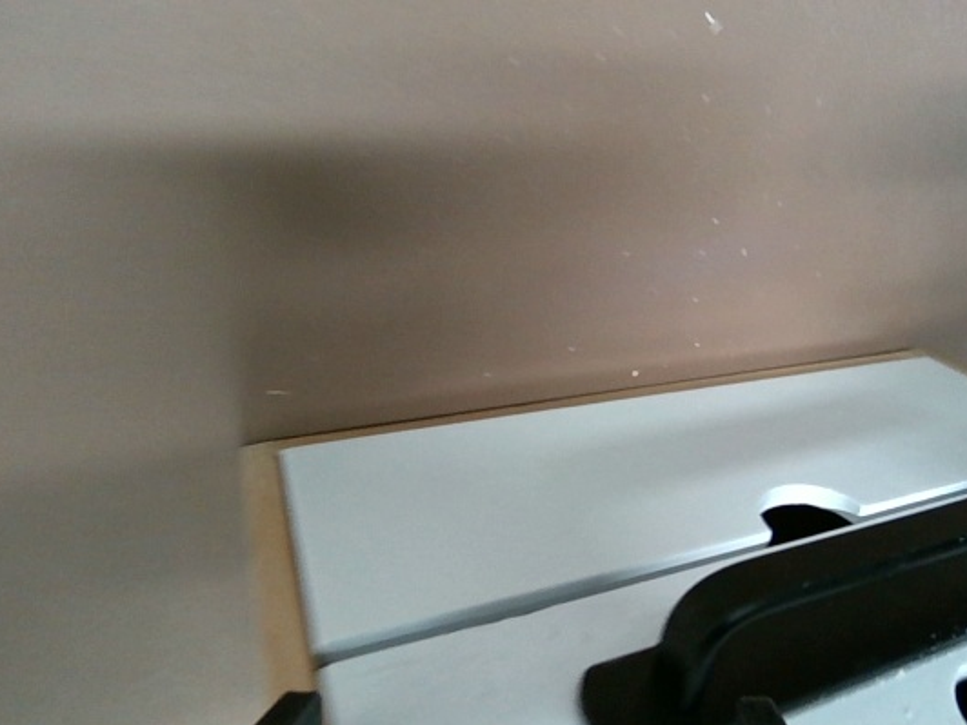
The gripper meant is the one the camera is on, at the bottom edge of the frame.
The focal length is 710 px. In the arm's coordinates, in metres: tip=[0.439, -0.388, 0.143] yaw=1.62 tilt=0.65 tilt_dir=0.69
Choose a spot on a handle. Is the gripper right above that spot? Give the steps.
Handle: at (878, 600)
Going straight down, the gripper lands at: (405, 447)
Gap right in the picture ≈ 0.100 m
Gap up in the picture ≈ -0.002 m
Picture right, in the arm's axes = (cos(yaw), sin(yaw)) = (cos(1.62), sin(1.62)) = (-0.049, 0.999)
Picture up, in the arm's axes = (-sin(yaw), cos(yaw)) = (-0.999, -0.049)
Move = gap right × picture right + gap up × picture up = 0.100 × (-0.049, 0.999) + (-0.002) × (-0.999, -0.049) = (-0.003, 0.100) m
Target = tip + move = (0.439, -0.388) + (-0.003, 0.100) = (0.436, -0.288) m
Distance to move = √((-0.003)² + 0.100²) = 0.100 m
Lined up (within 0.02 m)? 0.100 ≥ 0.02, so no
